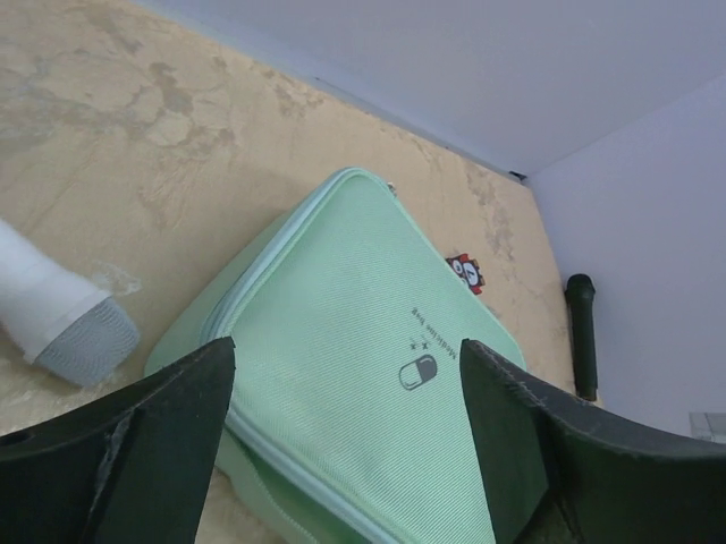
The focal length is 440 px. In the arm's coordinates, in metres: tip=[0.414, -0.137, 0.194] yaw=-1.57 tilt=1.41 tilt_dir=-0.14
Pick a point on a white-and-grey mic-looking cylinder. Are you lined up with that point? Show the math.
White-and-grey mic-looking cylinder: pixel (66, 323)
Where the gripper would land if it went straight down: (155, 425)
Gap right in the image ≈ -0.066 m
Gap up in the image ≈ 0.032 m
Image right, in the arm's axes = (cos(yaw), sin(yaw)) = (cos(-1.57), sin(-1.57)) = (0.001, -1.000)
Image up, in the arm's axes = (-sin(yaw), cos(yaw)) = (1.000, 0.001)
Move = gap right × image right + gap up × image up = -0.066 × (0.001, -1.000) + 0.032 × (1.000, 0.001) = (0.032, 0.066) m
New position = tip + move = (0.414, -0.137) + (0.032, 0.066) = (0.446, -0.071) m
Length of the move = √(0.032² + 0.066²) = 0.073 m
Lined up (within 0.02 m)? 0.073 ≥ 0.02, so no
